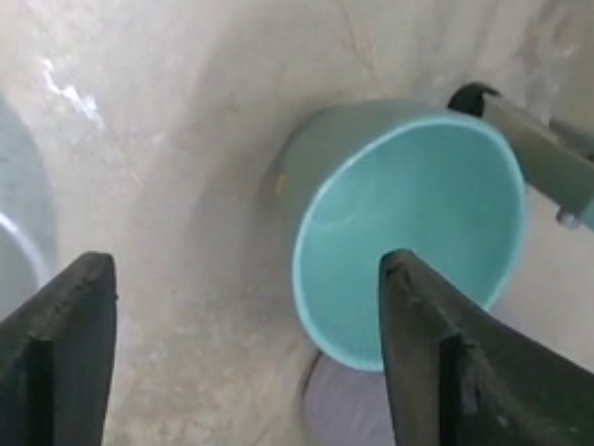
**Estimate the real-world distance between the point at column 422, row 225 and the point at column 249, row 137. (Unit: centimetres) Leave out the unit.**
7.2

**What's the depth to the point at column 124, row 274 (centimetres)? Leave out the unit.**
31.3

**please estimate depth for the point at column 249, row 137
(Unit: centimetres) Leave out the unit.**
30.8

